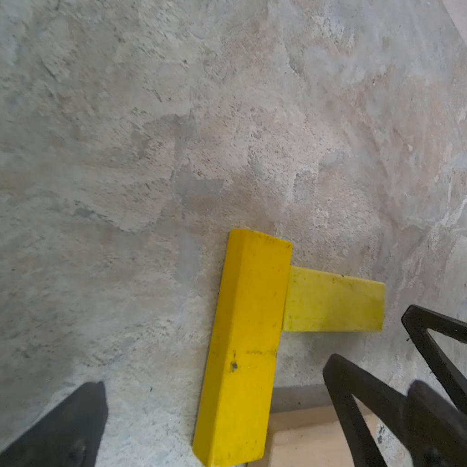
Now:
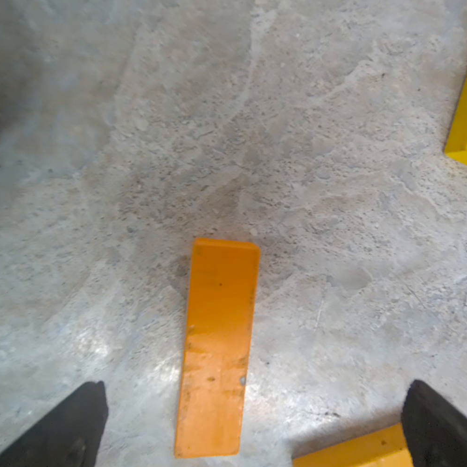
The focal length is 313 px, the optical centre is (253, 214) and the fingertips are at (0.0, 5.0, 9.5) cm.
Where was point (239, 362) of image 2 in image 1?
out of view
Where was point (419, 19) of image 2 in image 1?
[142, 305]
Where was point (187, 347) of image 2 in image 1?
out of view
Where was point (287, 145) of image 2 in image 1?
out of view
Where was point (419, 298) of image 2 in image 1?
out of view
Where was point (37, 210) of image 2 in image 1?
out of view
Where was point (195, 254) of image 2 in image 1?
out of view
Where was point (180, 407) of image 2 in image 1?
out of view
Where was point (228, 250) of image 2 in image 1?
out of view
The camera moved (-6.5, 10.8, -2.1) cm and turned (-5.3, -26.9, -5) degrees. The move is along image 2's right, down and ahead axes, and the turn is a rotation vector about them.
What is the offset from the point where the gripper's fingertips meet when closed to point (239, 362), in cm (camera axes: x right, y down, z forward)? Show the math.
Match in image 1: out of view, so can't triangulate
Depth by eye ≈ 13.3 cm
Right of the camera ≈ -0.6 cm
Down from the camera ≈ 5.9 cm
From the fingertips = (right, down, depth) − fingertips = (-0.6, 5.9, 13.3) − (0.0, 5.0, 9.5) = (-0.6, 0.9, 3.8) cm
Is that point where the fingertips would close? no
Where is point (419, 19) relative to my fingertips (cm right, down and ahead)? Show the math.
Match in image 1: (142, 305)
Lens distortion: small
With the camera's turn undone = (142, 305) rotated by (5.3, 26.9, 5) degrees = (288, 267)
Disparity in y = 267 − 19 = 248 px
Pixels from centre = 267 − 214 = 53 px
Depth = (focal length × move down − pixels from centre × move ahead) ÷ disparity = (313 × 10.8 − 53 × (-2.1)) ÷ 248 = (3380.4 − (-111.3)) ÷ 248 = 3491.7 ÷ 248 = 14.1 cm
Right of the camera ≈ 7.5 cm
Down from the camera ≈ -8.3 cm
From the fingertips = (right, down, depth) − fingertips = (7.5, -8.3, 14.1) − (0.0, 5.0, 9.5) = (7.5, -13.3, 4.6) cm
Is that point where the fingertips would close? no
